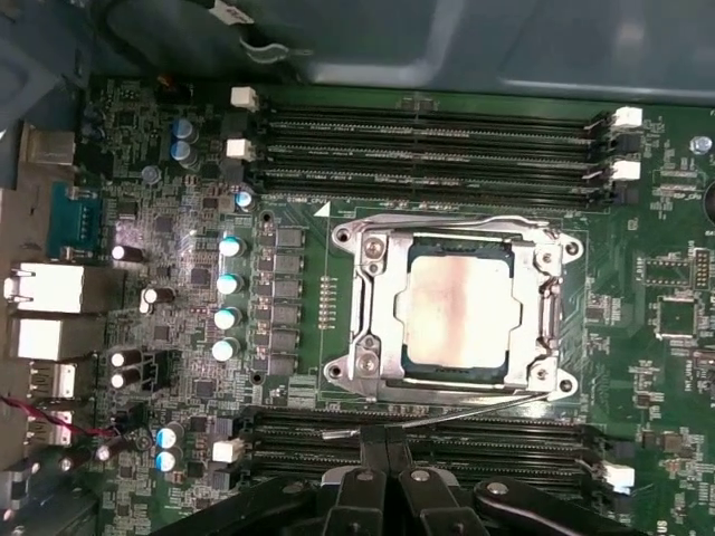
### The cpu at (458, 318) is how far from the camera? A rough figure will do. Tell me briefly.
7 inches.

### closer to camera: the point at (485, 444) or the point at (385, 437)? Tell me briefly.
The point at (385, 437) is the nearer one.

### Between the motherboard at (169, 146) and the point at (470, 520), which is at greater depth? Tell me briefly.
It's the motherboard at (169, 146).

### Find the distance between the cpu at (458, 318) and the motherboard at (169, 146). A rough figure will do. Tell me briefly.
Roughly 5 inches.

### Work out how far the socket at (374, 336) is from the camera's viewpoint. A rough figure will do. Tell me briefly.
The socket at (374, 336) sits about 7 inches away.

### What's the distance from my viewpoint to the point at (235, 434)? A rough figure will do. Tell me briefly.
Roughly 6 inches from the viewpoint.

